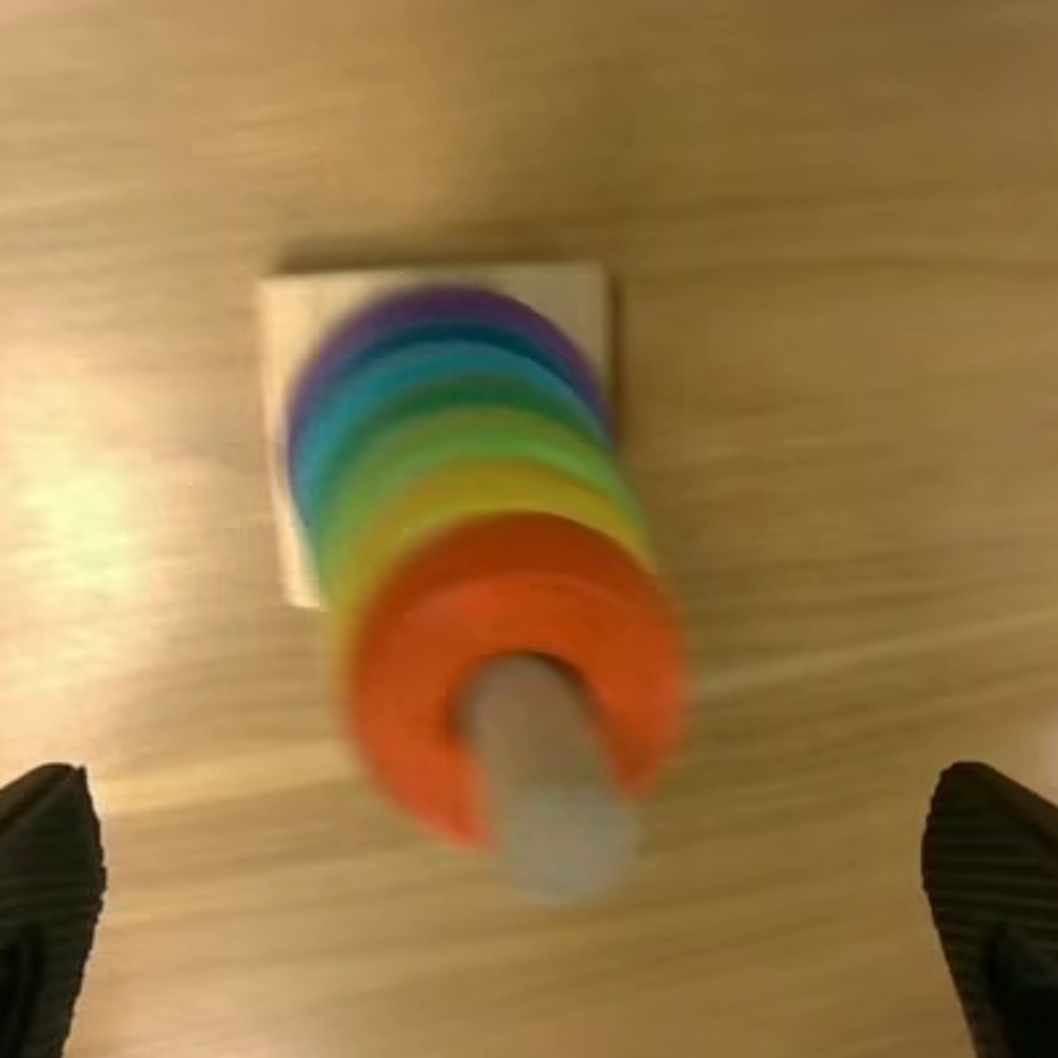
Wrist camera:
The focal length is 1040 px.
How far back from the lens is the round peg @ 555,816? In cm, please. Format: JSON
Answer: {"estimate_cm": 10.0}
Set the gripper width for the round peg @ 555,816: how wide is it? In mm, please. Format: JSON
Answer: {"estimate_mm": 14}
